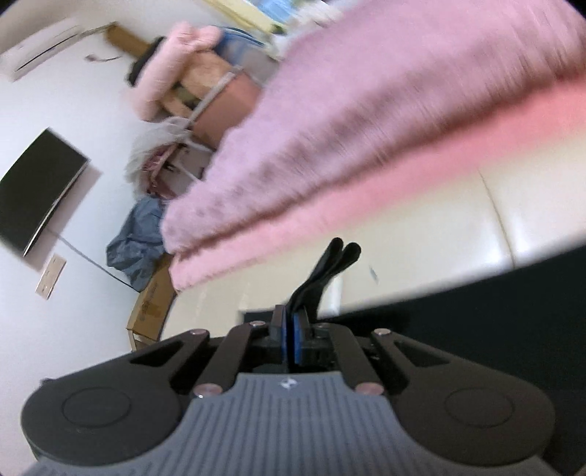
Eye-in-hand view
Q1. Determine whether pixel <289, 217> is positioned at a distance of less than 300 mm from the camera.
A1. No.

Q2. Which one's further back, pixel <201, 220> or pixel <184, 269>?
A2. Pixel <184, 269>.

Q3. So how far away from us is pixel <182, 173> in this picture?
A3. 1660 mm.

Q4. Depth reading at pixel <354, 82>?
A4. 338 mm.

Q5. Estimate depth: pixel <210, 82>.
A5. 1557 mm.

